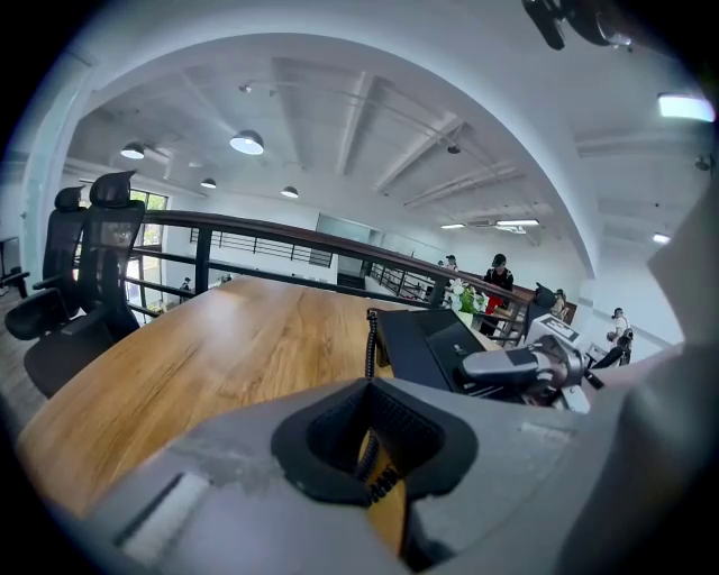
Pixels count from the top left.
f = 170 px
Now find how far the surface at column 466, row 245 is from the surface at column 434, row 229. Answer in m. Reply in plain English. Around 1.27 meters.
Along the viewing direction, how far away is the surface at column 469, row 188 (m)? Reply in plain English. 3.44 meters or so.
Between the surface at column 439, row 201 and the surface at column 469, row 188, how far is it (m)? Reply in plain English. Around 1.29 meters, point to point.
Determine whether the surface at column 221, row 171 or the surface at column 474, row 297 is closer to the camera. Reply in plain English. The surface at column 474, row 297, it seems.
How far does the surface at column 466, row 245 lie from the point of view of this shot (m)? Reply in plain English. Roughly 5.25 meters.
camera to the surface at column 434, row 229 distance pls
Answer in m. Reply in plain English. 5.46 meters, roughly.
